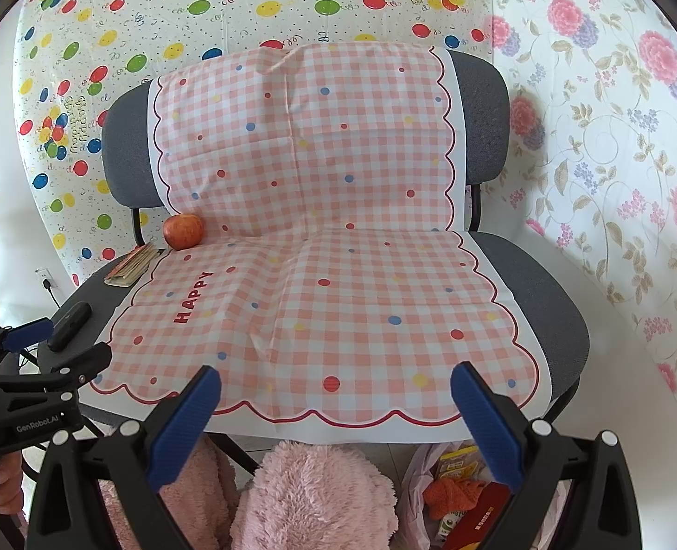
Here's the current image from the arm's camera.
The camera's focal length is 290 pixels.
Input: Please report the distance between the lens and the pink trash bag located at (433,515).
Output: 0.330 m
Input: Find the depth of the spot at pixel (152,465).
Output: 0.051 m
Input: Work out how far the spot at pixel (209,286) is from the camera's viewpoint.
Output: 0.366 m
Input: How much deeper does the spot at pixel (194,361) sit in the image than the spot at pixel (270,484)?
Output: 0.053 m
